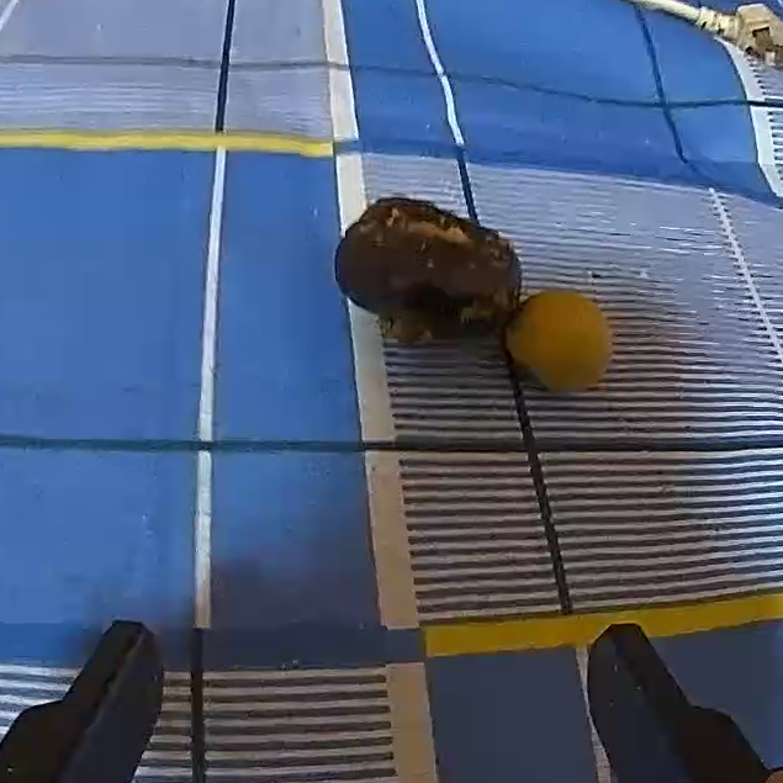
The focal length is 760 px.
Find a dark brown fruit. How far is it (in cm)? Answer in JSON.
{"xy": [426, 269], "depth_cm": 17.1}
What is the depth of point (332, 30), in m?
0.265
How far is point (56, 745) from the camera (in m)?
0.078
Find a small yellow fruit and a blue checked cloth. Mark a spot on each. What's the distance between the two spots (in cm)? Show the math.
Small yellow fruit: at (559, 339), depth ≈ 17.7 cm
Blue checked cloth: at (84, 312), depth ≈ 18.1 cm
Difference in the image plane ≈ 11.8 cm
Depth difference = 18.1 − 17.7 = 0.4 cm
Distance = √(difference in the image plane² + depth difference²) = √(11.8² + 0.4²) = 11.8 cm
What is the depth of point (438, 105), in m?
0.247
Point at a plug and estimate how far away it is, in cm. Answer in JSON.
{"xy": [756, 35], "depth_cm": 29.9}
